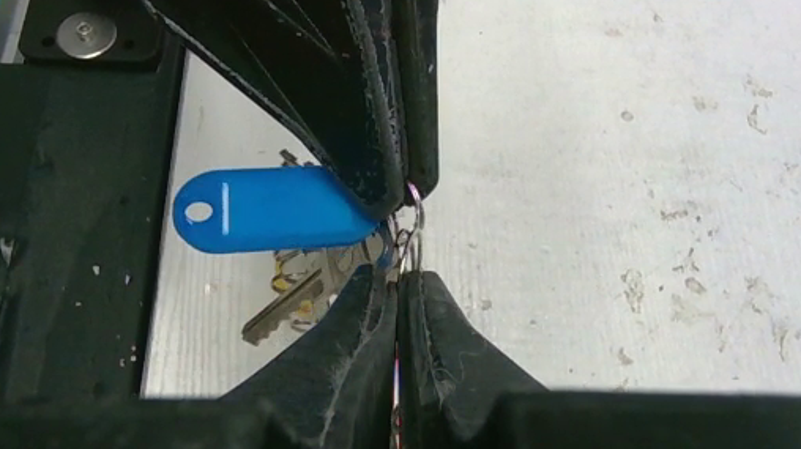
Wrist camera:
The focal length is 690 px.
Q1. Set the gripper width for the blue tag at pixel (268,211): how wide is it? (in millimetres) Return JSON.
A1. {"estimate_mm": 20}

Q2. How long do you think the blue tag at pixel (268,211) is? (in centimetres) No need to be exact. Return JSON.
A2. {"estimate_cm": 4}

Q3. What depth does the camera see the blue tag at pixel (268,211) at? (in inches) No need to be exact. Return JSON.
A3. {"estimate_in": 6}

